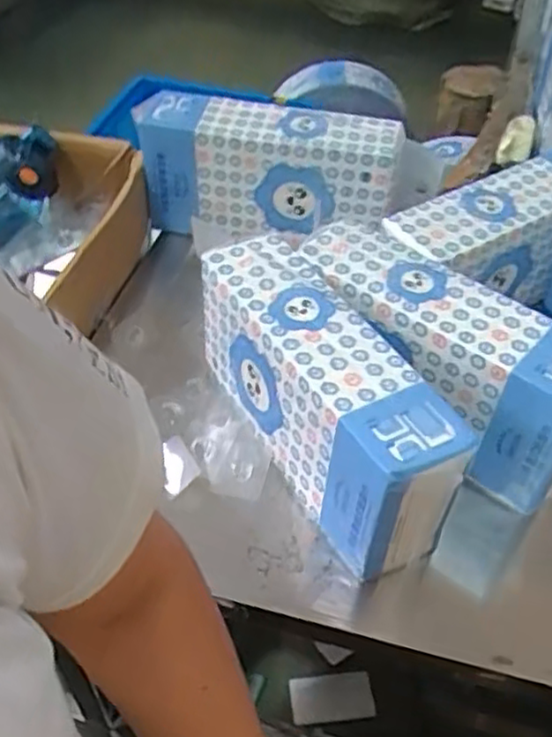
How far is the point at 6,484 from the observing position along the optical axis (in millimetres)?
240

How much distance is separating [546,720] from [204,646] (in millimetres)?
1165

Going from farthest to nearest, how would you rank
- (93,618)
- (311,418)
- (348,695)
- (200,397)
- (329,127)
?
1. (348,695)
2. (329,127)
3. (200,397)
4. (311,418)
5. (93,618)

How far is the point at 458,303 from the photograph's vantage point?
0.662 meters

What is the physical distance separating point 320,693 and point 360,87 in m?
1.550

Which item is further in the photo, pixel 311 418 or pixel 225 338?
pixel 225 338

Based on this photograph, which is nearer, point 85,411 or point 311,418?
point 85,411

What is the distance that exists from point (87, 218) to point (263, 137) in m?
0.290

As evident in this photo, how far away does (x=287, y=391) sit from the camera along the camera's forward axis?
62.0 cm

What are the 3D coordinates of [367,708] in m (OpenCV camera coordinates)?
(0.170, 0.631, 1.283)

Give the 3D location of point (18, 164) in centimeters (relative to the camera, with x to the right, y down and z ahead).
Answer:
(-31.4, -24.8, 87.4)

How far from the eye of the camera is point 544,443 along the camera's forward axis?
2.049 ft

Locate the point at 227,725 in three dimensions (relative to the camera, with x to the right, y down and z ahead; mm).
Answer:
(-28, 203, 394)

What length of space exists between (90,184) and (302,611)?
0.636m

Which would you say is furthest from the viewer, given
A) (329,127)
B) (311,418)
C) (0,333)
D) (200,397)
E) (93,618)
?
(329,127)

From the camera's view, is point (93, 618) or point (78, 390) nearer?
point (78, 390)

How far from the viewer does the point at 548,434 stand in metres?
0.615

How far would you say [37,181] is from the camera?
2.922 ft

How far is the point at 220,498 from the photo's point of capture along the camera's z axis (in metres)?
0.677

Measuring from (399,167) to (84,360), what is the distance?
2.060 feet

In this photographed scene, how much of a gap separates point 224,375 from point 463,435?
28.8 centimetres

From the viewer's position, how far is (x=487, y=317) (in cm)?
65.1

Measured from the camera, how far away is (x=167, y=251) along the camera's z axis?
0.946 metres
